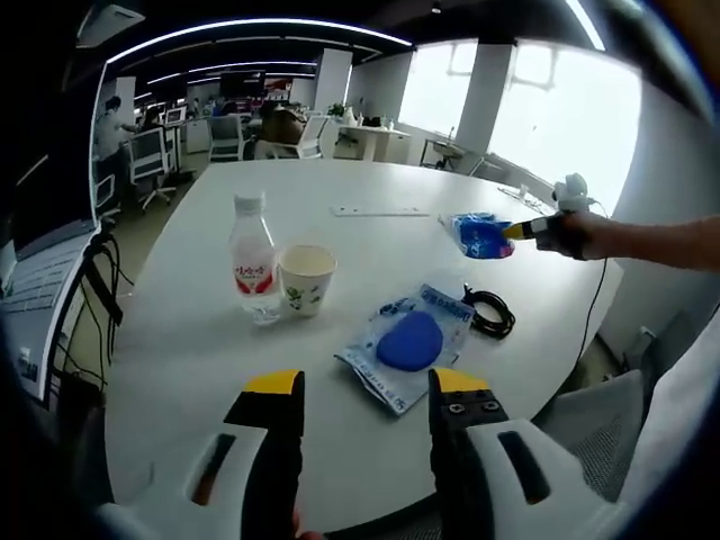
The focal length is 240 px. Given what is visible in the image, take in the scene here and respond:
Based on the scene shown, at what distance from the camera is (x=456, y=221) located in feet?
1.26

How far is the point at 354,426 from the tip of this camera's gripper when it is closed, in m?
0.15

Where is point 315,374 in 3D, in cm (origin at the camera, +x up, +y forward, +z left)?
(-12.4, 25.6, 6.1)

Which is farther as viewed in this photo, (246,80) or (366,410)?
(246,80)

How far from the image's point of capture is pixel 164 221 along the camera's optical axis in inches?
66.91

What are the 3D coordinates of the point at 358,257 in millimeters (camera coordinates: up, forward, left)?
(22, 456, 17)

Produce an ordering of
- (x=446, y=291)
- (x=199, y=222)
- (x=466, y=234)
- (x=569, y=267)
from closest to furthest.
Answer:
(x=466, y=234) → (x=446, y=291) → (x=199, y=222) → (x=569, y=267)

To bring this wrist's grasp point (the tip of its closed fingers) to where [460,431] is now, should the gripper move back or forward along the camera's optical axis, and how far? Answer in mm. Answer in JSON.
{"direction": "back", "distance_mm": 62}

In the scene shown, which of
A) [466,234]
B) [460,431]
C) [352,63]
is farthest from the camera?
[352,63]

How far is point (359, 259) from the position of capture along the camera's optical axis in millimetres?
449

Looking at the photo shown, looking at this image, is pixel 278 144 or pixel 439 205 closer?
pixel 439 205

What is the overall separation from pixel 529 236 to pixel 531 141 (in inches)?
107.54

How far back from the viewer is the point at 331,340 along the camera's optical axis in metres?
0.30

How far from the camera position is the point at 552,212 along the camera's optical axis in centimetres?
141.9

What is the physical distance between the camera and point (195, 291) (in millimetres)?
307

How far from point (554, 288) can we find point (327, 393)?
0.63 metres

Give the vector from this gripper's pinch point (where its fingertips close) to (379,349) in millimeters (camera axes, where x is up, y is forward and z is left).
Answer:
(-51, 163, -18)

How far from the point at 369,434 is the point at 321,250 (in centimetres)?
23.7

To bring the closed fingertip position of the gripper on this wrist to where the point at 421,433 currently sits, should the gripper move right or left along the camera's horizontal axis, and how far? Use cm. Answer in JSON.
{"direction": "right", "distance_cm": 6.3}

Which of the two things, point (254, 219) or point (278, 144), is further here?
point (278, 144)

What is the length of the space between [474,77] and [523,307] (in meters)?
3.49

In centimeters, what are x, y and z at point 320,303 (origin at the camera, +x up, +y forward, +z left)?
(-4.7, 31.7, 6.4)

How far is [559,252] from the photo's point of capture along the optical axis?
1.050ft

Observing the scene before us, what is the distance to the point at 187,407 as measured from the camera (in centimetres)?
17.4

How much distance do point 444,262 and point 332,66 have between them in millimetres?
6281

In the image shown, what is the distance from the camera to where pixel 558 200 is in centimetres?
29.9

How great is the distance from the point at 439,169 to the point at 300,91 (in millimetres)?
4462
